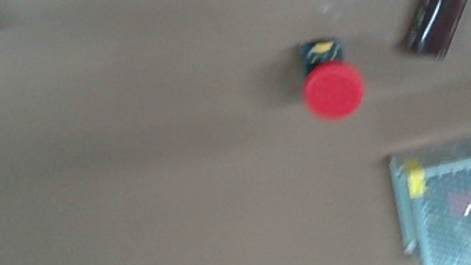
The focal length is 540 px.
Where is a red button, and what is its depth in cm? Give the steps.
Pixel: (333, 86)
Opposite edges: (304, 90), (363, 90)
Size in pixels = 363 − 304 = 59 px
True size ≈ 3.8 cm
Depth = focal length × true size ÷ size in pixels = 540 × 3.8 ÷ 59 = 34.8 cm
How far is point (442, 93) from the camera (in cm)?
42.3
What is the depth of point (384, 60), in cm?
41.5
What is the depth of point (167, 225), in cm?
46.2
